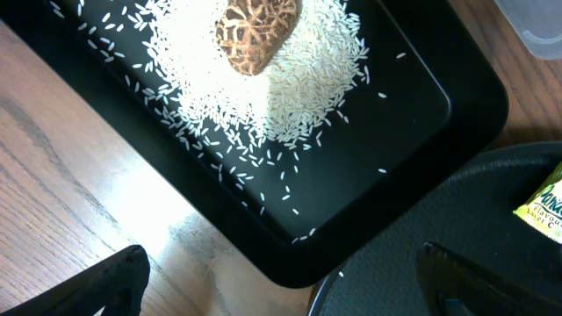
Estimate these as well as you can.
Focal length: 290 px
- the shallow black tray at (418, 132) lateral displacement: 10.1 cm to the right
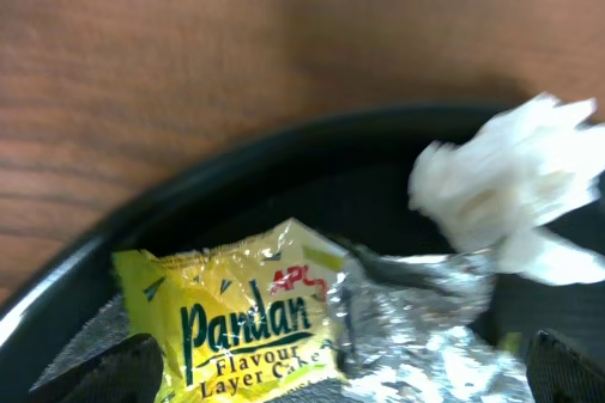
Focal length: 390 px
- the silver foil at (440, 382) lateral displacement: 3.1 cm to the right
